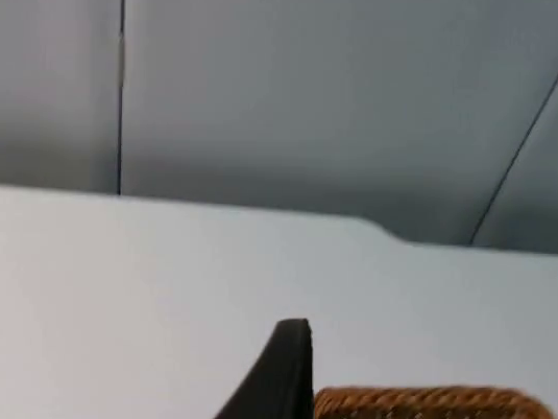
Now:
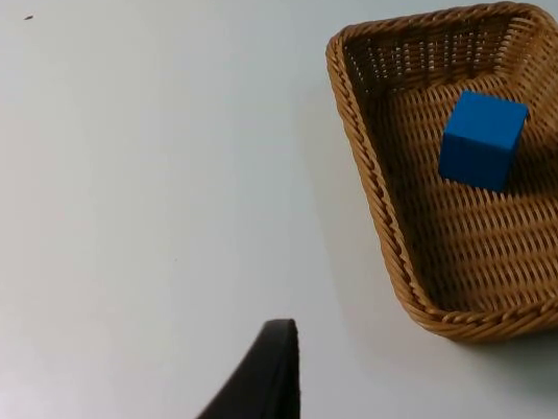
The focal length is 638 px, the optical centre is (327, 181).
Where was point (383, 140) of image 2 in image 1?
out of view
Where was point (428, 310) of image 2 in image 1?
out of view
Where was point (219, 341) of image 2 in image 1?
out of view
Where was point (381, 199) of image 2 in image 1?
out of view
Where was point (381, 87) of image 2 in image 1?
out of view
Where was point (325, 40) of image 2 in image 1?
hidden
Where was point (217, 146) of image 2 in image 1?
out of view
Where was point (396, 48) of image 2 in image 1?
out of view
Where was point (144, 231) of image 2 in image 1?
out of view
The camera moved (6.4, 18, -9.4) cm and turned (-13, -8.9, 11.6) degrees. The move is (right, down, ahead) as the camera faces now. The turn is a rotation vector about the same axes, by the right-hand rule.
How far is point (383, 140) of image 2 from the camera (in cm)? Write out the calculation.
Same point in image 1: out of view, so can't triangulate
Depth by eye ≈ 55.0 cm
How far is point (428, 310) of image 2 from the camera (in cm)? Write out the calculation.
Same point in image 1: out of view, so can't triangulate
Depth by eye ≈ 37.7 cm
